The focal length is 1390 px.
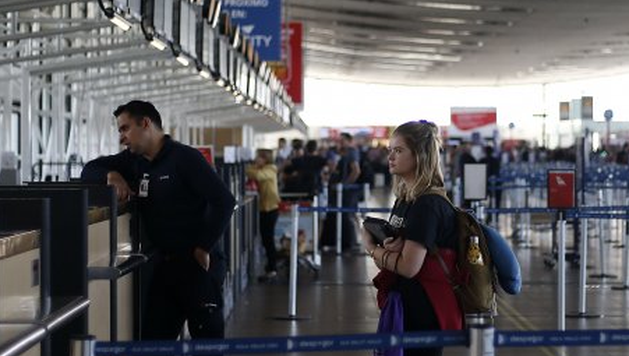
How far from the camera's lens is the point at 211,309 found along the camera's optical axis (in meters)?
7.43

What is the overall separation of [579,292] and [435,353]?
868cm

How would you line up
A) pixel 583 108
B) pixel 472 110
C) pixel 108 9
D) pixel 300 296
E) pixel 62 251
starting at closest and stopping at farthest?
pixel 62 251, pixel 108 9, pixel 300 296, pixel 583 108, pixel 472 110

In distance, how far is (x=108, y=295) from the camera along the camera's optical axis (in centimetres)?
660

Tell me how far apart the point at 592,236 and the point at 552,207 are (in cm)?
1239

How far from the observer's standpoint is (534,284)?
663 inches

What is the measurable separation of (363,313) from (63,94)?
776 cm

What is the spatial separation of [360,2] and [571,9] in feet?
27.2

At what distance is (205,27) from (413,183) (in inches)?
376

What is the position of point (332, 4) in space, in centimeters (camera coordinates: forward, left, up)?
(5456, -71, 681)

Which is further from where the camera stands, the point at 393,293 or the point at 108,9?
the point at 108,9

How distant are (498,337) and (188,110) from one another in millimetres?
26398

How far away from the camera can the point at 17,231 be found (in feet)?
16.2

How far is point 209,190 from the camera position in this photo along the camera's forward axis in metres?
7.37

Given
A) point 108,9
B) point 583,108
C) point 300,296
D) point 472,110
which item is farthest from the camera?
point 472,110

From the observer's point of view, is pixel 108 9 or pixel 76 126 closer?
pixel 108 9

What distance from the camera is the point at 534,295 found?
50.7 ft

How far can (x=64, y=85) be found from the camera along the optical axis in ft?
66.6

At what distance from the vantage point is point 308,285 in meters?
16.8

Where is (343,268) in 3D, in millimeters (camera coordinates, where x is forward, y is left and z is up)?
(19054, -404, -1239)

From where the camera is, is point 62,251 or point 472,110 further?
point 472,110

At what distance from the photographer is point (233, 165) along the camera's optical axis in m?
16.3

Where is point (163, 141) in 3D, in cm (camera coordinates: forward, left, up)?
(750, 80, 20)
